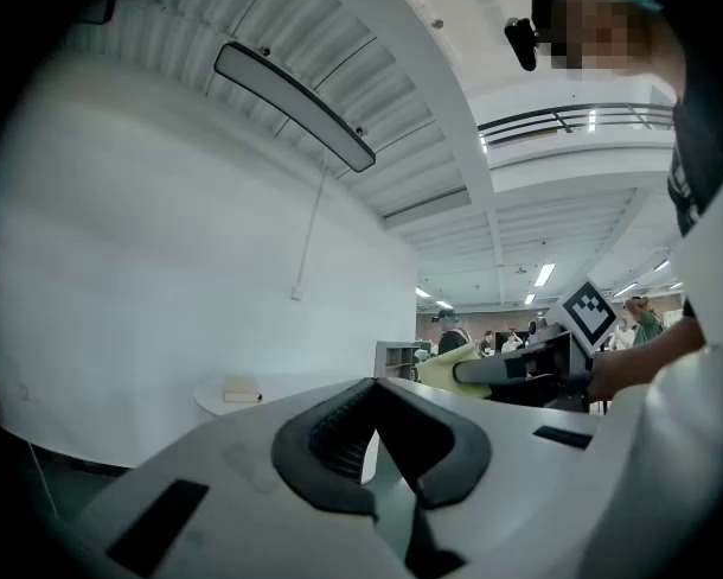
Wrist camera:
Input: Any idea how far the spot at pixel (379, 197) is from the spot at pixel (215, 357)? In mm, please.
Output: I get 2169 millimeters.
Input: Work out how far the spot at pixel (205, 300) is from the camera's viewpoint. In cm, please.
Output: 85.7 centimeters from the camera.
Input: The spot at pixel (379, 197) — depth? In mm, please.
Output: Its depth is about 2002 millimeters.
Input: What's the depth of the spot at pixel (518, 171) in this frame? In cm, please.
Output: Depth: 116.6 centimeters.
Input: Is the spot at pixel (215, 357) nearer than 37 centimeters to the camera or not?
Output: No
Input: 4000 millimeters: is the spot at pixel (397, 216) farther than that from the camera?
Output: No
